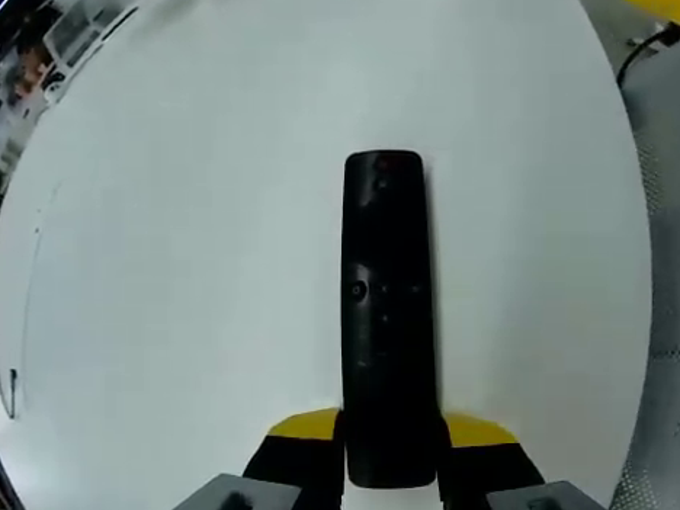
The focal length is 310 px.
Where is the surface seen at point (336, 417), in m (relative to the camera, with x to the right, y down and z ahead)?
(-0.003, 0.056, 0.096)

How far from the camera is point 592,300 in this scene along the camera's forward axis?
110mm

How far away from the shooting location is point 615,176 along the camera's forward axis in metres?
0.12

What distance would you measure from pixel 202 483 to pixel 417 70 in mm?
287

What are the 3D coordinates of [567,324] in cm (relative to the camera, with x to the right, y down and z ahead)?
(10.4, 3.3, 11.1)

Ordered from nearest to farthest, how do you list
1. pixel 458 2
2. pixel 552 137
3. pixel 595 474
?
pixel 595 474 → pixel 552 137 → pixel 458 2

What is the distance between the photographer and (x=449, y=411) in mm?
115

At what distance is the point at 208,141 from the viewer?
19.1cm

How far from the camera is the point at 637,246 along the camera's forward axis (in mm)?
109

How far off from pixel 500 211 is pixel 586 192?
56 mm

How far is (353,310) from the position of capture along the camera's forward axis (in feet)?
0.38

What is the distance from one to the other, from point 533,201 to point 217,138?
0.20 meters

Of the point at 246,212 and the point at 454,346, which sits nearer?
the point at 454,346

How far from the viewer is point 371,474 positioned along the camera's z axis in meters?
0.10

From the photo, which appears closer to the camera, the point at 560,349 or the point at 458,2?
the point at 560,349

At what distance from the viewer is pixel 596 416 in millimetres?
94

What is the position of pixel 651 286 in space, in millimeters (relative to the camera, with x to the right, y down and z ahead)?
(165, 17, 100)

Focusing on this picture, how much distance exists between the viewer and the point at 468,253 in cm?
13.2

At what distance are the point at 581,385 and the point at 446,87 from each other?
0.604 ft

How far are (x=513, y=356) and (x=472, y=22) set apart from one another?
0.24 meters

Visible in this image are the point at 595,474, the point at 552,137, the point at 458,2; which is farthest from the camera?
the point at 458,2

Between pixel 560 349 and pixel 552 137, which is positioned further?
pixel 552 137

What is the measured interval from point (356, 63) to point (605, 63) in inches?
8.20
